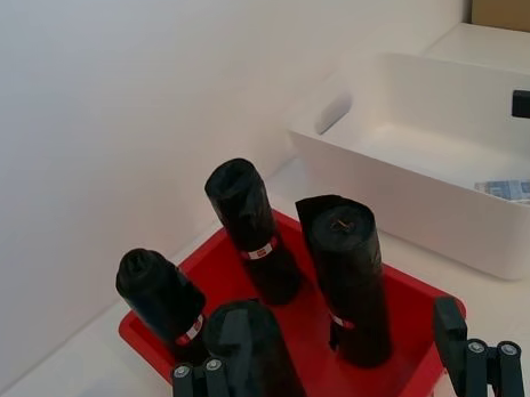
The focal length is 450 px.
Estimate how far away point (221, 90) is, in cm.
51.0
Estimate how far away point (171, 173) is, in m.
0.497
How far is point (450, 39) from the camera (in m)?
0.854
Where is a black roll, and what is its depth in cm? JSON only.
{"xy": [339, 228], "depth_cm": 30.0}
